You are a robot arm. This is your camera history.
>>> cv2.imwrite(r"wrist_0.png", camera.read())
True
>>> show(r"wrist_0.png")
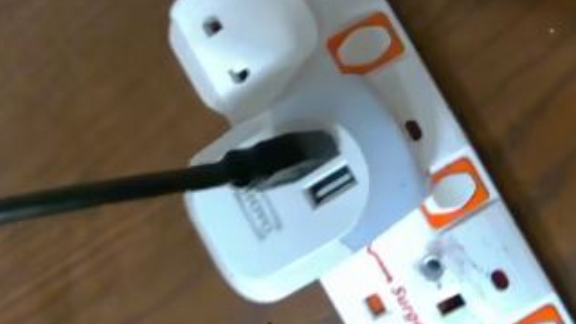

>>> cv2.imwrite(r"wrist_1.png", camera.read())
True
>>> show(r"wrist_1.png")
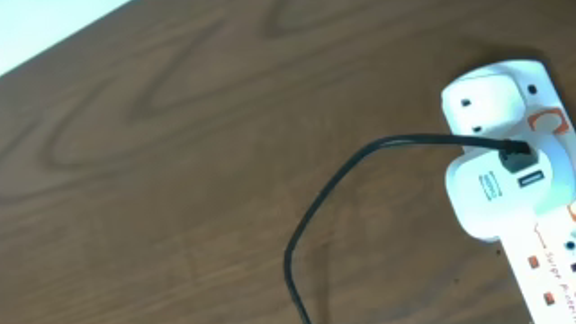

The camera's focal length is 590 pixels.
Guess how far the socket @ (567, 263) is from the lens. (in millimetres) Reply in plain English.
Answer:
The camera is 317 mm from the socket @ (567, 263).
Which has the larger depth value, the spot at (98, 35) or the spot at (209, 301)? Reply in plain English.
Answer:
The spot at (98, 35) is further.
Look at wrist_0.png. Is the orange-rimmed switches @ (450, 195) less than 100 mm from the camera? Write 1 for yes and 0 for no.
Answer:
0
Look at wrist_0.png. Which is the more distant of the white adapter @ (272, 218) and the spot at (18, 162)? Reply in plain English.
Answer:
My answer is the spot at (18, 162).
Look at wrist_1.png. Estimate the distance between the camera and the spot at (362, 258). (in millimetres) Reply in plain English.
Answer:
About 401 mm from the camera.
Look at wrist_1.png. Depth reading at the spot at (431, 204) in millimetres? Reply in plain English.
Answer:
The spot at (431, 204) sits about 388 mm away.
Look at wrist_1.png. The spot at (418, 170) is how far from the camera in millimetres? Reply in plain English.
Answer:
I'd estimate 398 mm.
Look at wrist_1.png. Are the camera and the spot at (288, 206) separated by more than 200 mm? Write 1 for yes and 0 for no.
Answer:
1
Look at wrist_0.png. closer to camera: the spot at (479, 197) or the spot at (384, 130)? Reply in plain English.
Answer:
The nearer one is the spot at (384, 130).
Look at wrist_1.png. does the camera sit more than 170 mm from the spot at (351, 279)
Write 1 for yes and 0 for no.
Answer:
1
